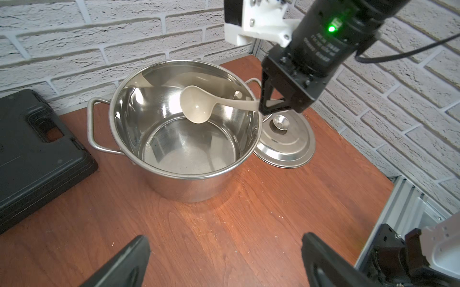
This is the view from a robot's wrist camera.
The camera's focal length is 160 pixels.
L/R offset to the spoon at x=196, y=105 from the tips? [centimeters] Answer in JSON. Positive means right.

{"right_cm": -6.3}

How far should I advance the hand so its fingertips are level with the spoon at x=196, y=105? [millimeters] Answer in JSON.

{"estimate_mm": 283}

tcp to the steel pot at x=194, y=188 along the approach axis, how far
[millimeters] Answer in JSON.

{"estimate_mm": 160}

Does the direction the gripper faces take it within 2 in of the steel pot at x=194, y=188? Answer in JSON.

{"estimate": false}

